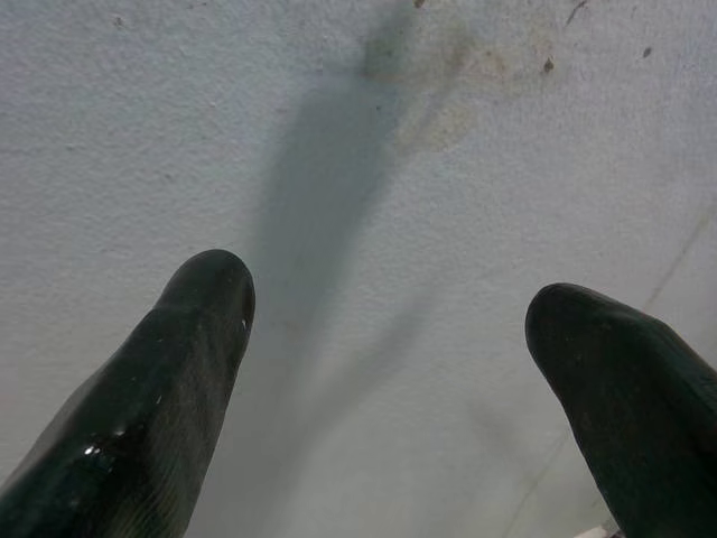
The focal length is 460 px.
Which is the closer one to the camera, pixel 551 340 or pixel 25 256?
pixel 551 340

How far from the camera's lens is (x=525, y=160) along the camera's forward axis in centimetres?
21.8

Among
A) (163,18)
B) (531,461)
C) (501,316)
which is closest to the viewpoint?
(163,18)

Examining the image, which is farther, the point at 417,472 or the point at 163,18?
the point at 417,472

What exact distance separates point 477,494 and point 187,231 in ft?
1.357

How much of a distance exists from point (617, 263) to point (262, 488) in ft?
0.922

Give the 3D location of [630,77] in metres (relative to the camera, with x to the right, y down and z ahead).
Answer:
(0.124, -0.089, 0.209)

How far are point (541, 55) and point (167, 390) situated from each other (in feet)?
0.632

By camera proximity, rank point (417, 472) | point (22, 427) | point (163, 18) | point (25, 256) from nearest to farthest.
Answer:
1. point (163, 18)
2. point (25, 256)
3. point (22, 427)
4. point (417, 472)

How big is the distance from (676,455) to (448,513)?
0.463 meters

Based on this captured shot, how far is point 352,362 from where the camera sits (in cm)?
26.5

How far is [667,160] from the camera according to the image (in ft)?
0.831

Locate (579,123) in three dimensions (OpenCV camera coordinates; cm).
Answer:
(10.3, -6.9, 21.6)

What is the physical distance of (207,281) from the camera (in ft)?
0.287

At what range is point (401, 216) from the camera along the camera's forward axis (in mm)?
213

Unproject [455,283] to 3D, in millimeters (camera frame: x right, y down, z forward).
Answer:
(52, 7, 254)

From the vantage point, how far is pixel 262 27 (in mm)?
146

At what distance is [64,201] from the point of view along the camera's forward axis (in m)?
0.158

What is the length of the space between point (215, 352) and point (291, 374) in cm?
17.9

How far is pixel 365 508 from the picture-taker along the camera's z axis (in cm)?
38.5

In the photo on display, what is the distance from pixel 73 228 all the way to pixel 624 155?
25.8cm

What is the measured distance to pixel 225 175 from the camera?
17.1 cm

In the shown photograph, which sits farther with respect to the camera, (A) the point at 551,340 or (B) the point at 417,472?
(B) the point at 417,472
